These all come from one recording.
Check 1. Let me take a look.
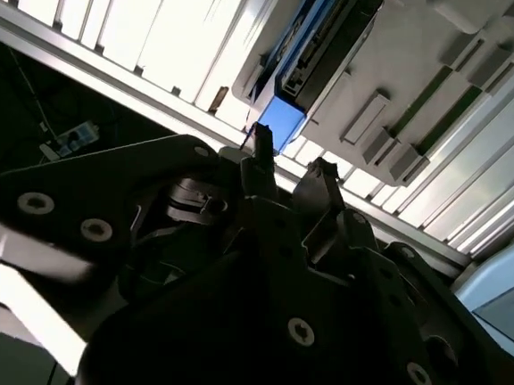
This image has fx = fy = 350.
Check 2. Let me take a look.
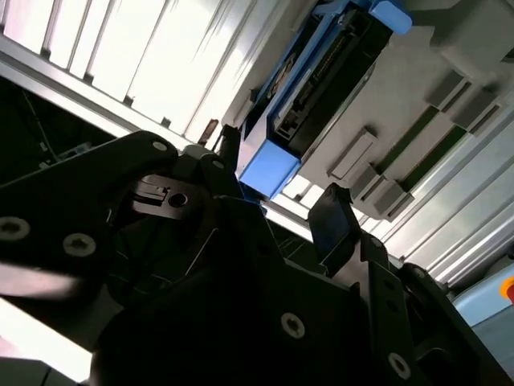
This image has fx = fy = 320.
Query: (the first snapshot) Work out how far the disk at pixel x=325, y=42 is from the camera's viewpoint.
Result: approximately 0.170 m
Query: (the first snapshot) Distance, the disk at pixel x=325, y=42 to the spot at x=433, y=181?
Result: approximately 0.272 m
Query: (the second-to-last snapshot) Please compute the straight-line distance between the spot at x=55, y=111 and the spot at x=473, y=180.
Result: approximately 1.247 m
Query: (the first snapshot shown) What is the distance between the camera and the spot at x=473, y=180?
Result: approximately 0.380 m
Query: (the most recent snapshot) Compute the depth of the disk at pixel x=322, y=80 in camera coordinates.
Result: approximately 0.142 m
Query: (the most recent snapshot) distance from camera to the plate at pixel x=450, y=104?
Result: approximately 0.270 m
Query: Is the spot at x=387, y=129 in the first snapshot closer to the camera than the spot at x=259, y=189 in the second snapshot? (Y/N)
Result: N
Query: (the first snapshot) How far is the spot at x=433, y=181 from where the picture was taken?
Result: approximately 0.383 m
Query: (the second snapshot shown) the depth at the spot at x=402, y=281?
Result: approximately 0.113 m
